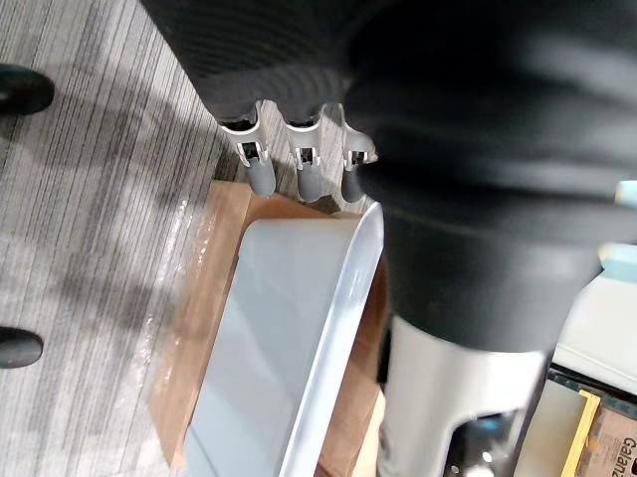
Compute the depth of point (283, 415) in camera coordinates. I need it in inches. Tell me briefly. Looks like 11.9 in.
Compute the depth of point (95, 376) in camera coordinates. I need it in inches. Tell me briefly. Looks like 21.6 in.
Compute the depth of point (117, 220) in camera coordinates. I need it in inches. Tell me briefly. Looks like 20.6 in.
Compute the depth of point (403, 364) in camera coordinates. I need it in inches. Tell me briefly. Looks like 2.3 in.
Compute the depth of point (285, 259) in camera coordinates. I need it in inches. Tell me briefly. Looks like 14.8 in.
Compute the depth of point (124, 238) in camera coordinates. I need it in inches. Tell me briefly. Looks like 21.0 in.
